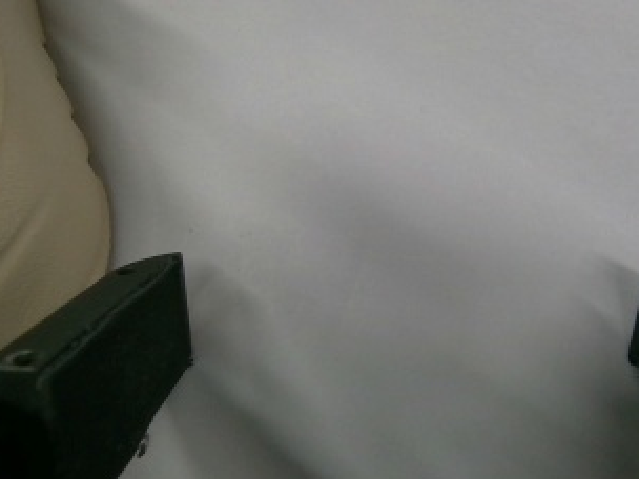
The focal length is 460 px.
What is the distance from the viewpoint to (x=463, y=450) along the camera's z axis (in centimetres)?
10.6

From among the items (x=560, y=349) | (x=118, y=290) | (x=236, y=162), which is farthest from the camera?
(x=236, y=162)

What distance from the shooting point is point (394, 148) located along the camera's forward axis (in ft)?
0.42

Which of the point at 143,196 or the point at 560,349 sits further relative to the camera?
the point at 143,196

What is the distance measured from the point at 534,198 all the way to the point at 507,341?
0.131 ft

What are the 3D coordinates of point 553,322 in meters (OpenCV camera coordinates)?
(0.059, 0.021, 0.110)

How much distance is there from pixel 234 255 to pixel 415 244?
4.8cm

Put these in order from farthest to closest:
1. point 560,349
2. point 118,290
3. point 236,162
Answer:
point 236,162
point 560,349
point 118,290

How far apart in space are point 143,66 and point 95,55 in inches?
0.65

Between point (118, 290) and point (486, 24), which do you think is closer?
point (118, 290)

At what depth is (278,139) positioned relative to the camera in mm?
132

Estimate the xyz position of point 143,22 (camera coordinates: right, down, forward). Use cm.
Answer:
(-5.7, -7.1, 15.3)

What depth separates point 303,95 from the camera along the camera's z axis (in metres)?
0.14

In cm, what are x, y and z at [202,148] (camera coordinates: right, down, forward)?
(-3.3, -2.6, 13.2)

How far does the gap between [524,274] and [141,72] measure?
126 mm

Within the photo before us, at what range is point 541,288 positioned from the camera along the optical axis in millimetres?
113

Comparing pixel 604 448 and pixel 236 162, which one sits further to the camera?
pixel 236 162

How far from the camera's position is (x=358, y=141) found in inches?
5.11

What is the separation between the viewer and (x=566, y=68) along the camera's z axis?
132 millimetres

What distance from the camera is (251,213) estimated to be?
12.5cm

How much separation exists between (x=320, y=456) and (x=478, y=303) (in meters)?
0.05

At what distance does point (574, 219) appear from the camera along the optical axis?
4.61 inches

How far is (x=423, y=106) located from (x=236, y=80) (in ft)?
0.19
